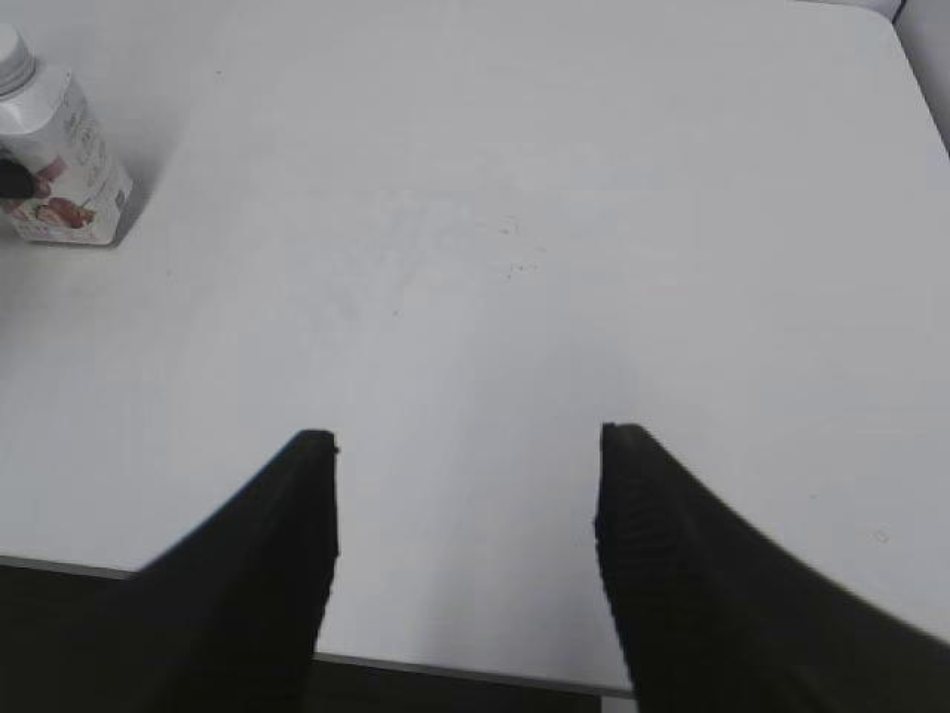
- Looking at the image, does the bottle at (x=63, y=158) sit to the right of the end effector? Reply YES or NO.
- NO
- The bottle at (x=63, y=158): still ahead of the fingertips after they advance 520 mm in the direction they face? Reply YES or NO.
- NO
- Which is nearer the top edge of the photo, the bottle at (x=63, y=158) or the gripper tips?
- the bottle at (x=63, y=158)
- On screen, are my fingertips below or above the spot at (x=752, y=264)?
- below
